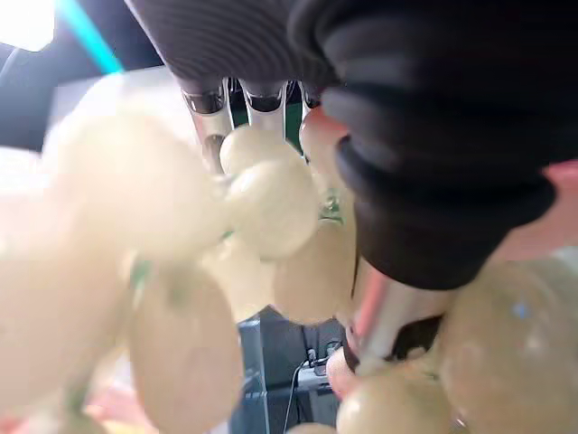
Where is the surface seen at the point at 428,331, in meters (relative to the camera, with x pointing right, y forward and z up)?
(0.035, 0.074, -0.026)

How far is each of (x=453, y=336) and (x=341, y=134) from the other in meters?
0.060

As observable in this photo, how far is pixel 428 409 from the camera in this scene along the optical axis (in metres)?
0.070

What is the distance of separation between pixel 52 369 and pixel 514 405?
0.095 meters

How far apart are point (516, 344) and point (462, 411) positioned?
0.023 m

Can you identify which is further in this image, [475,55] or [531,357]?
[531,357]

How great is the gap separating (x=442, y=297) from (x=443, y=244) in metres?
0.018

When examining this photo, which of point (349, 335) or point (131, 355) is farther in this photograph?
point (349, 335)

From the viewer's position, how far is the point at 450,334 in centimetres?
7.5

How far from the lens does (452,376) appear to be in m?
0.073

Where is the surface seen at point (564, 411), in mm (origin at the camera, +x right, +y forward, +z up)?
(66, 67, -43)

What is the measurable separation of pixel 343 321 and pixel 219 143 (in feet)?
0.307

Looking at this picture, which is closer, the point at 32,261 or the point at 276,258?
the point at 32,261

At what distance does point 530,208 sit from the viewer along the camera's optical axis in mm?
50

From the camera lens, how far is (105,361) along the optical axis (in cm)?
4.5

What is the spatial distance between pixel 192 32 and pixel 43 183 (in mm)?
46

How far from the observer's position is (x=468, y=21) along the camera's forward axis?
3.8 centimetres

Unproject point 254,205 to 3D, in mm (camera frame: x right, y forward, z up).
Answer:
(-9, 64, 6)

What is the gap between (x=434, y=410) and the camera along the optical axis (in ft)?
0.232

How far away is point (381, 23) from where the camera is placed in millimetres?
41

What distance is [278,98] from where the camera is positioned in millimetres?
126
